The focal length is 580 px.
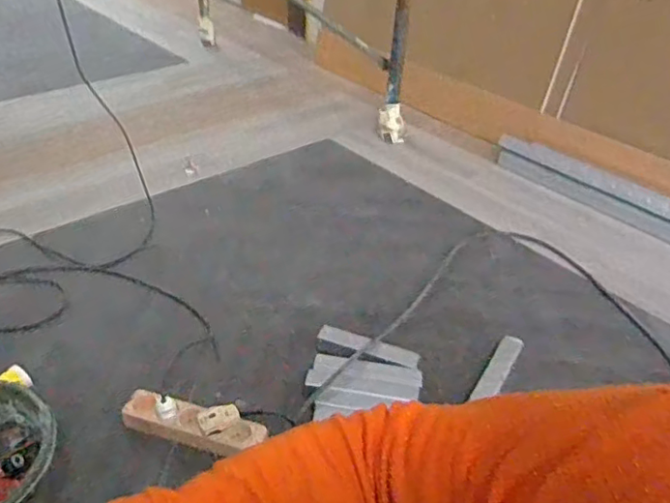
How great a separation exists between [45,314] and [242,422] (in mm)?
531

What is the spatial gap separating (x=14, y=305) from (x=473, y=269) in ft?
3.376

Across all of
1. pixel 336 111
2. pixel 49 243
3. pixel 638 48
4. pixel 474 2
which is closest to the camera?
pixel 49 243

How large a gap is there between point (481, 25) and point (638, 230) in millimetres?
858

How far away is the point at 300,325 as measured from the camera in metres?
1.219

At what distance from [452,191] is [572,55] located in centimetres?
52.8

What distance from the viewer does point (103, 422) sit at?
0.969m

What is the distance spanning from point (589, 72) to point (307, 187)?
90.2cm

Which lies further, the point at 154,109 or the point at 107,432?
the point at 154,109

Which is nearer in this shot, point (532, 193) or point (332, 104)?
point (532, 193)

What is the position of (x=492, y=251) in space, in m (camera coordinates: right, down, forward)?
(0.392, 0.000, 1.455)

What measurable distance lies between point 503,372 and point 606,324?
325 millimetres

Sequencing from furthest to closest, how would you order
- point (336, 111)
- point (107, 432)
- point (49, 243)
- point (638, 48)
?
1. point (336, 111)
2. point (638, 48)
3. point (49, 243)
4. point (107, 432)

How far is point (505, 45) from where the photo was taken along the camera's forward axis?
1.903 m

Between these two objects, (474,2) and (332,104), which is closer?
(474,2)

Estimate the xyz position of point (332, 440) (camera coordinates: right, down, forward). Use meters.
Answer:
(-0.002, 0.130, 0.392)

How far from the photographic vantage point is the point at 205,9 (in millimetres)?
2643

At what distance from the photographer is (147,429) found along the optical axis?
950 millimetres

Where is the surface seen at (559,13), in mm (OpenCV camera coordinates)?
(659, -699, 1750)

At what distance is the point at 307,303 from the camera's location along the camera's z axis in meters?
1.293

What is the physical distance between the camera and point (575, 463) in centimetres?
23.2

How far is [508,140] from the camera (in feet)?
5.908

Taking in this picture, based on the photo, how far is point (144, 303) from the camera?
4.024 feet
